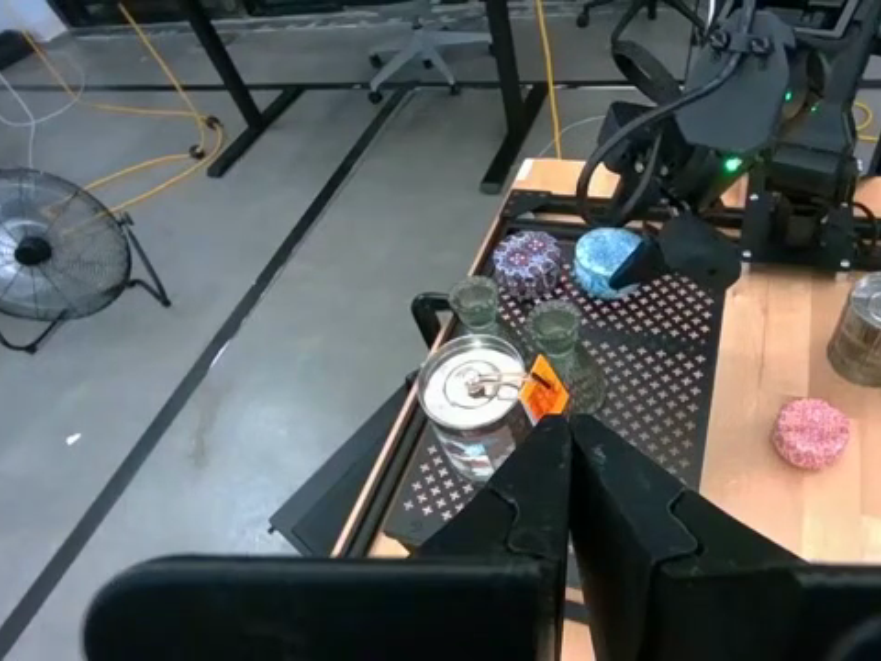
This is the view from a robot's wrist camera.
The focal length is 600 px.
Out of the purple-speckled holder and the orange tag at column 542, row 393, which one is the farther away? the purple-speckled holder
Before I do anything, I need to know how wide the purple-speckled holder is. 2.4 inches
